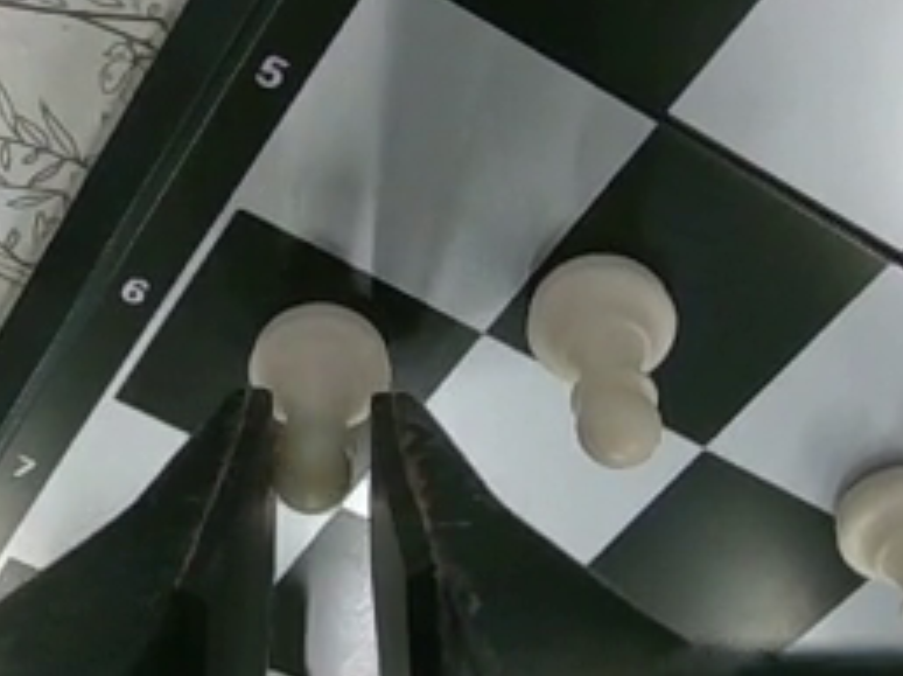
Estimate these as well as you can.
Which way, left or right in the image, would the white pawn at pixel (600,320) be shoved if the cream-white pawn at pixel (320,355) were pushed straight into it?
Right.
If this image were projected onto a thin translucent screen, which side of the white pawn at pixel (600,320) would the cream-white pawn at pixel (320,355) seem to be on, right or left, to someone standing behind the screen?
Right.
